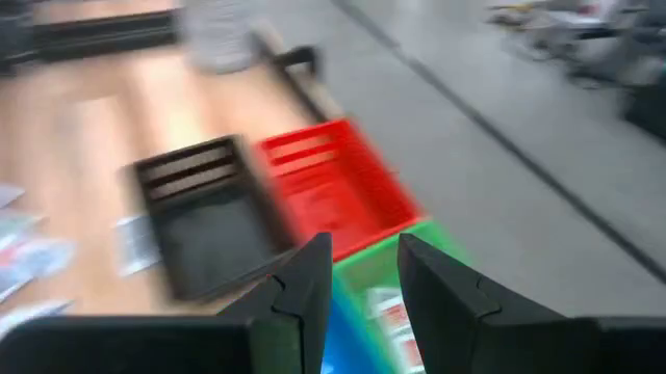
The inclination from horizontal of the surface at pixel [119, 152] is 0°.
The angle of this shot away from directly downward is 38°.
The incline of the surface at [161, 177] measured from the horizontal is 76°.
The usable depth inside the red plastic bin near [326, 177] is 2.2 inches.
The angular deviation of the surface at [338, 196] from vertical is 88°.
